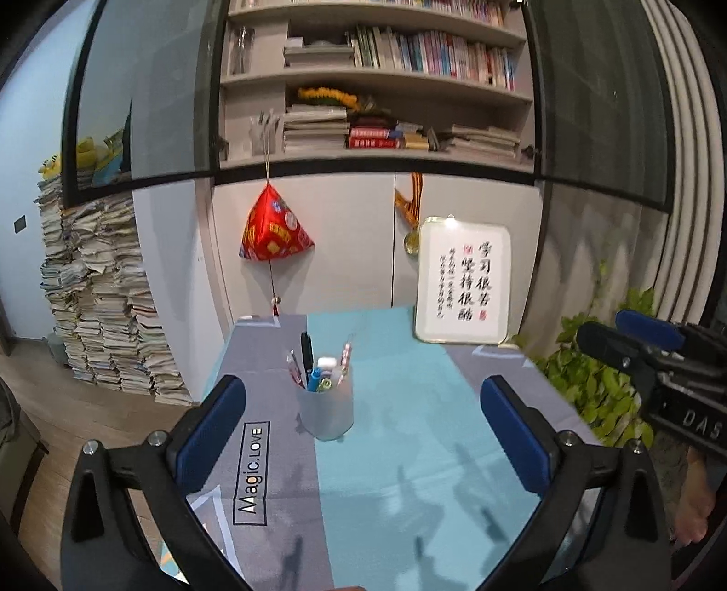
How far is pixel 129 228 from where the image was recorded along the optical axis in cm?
66.4

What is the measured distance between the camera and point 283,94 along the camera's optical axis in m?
0.66

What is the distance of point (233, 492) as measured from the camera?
243 mm

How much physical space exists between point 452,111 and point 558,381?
0.99 metres

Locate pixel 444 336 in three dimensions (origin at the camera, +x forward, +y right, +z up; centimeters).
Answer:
(53.0, 15.7, -8.0)

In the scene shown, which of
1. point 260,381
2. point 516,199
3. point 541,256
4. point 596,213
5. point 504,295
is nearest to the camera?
point 260,381

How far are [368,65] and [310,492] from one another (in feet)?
3.50

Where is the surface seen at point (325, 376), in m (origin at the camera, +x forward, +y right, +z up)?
(0.284, -0.040, -0.084)

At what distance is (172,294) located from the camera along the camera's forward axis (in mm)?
716

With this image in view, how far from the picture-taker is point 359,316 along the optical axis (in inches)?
25.10

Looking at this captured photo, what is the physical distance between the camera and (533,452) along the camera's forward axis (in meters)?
0.06

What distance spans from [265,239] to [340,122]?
0.42m

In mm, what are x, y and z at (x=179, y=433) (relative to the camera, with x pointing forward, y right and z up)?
(66, -57, -43)

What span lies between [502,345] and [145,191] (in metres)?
0.98

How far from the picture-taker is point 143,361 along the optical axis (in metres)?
0.89

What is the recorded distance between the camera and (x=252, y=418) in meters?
0.36

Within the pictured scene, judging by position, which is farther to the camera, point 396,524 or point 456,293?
point 456,293

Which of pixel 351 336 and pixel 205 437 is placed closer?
pixel 205 437

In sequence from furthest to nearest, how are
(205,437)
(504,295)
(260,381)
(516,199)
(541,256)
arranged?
(541,256)
(516,199)
(504,295)
(260,381)
(205,437)

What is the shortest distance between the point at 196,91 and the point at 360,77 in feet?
1.56

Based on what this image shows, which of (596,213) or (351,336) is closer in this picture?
(351,336)

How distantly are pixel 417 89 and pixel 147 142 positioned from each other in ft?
2.72

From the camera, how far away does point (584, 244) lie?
27.36 inches
